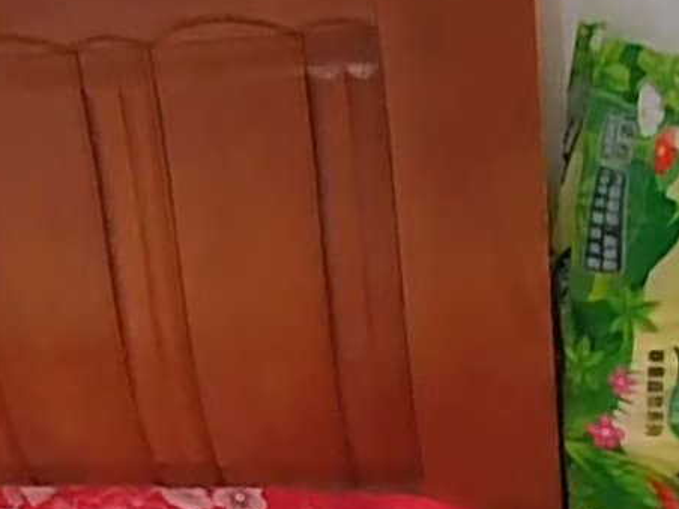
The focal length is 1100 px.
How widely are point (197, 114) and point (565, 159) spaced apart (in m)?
0.297

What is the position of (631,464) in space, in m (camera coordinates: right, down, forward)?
(0.241, 0.173, 0.902)

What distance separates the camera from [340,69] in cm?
83.1

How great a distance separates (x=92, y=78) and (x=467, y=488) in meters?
0.460

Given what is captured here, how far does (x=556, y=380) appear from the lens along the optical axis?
89.3cm

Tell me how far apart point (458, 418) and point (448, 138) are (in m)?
0.236

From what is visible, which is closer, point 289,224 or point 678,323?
point 678,323

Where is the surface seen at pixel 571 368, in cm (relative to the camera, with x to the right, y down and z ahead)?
(18.5, 9.1, 87.2)

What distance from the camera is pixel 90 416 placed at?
97.9 centimetres

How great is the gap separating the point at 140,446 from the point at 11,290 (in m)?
0.179

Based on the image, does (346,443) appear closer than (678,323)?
No

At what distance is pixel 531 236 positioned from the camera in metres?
0.892

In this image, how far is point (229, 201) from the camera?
0.926 m

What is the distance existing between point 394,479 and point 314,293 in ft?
0.584

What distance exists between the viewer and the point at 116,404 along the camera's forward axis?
0.977m

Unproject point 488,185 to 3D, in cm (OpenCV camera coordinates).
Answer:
(12.0, -5.6, 88.0)

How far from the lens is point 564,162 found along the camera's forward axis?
879 millimetres

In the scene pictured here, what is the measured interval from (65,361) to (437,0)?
1.479ft

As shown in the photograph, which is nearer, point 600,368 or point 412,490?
point 600,368

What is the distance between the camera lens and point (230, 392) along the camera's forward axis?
988mm

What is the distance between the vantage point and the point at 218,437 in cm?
98.9
